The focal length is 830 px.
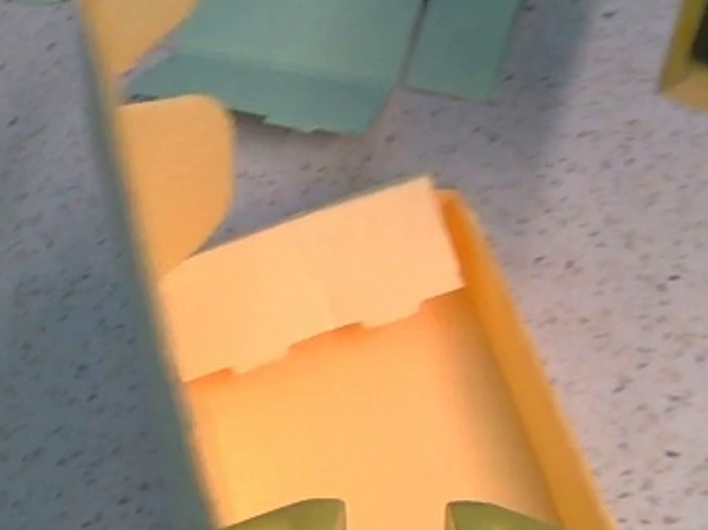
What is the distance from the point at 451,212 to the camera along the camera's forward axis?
0.905 feet

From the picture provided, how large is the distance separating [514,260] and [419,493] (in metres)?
0.09

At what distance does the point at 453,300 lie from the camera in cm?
28.7

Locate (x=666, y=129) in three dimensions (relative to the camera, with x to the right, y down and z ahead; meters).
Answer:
(0.116, -0.050, 0.299)

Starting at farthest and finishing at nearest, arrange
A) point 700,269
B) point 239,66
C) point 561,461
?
point 239,66 > point 700,269 > point 561,461

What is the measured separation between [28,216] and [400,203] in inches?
6.31

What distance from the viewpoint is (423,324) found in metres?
0.29

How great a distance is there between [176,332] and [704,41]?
17.8 cm

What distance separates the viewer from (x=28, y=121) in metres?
0.35

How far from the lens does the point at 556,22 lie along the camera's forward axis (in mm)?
325

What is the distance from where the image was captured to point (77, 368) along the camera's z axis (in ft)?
0.99

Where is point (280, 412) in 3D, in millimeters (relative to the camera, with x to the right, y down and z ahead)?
(-25, 50, 281)

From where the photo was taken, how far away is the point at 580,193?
11.62 inches

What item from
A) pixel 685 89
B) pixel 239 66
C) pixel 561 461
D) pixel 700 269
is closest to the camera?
pixel 685 89

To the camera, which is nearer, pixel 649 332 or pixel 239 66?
pixel 649 332

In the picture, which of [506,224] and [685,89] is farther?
[506,224]

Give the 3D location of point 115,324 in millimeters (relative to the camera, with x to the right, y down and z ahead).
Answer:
(-87, 22, 306)

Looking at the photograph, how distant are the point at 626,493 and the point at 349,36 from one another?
203 millimetres

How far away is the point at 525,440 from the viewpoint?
26.5 centimetres

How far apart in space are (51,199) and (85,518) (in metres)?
0.13

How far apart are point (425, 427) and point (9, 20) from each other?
26.3 cm

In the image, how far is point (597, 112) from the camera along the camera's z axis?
30.6cm

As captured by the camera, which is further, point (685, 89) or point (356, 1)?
point (356, 1)
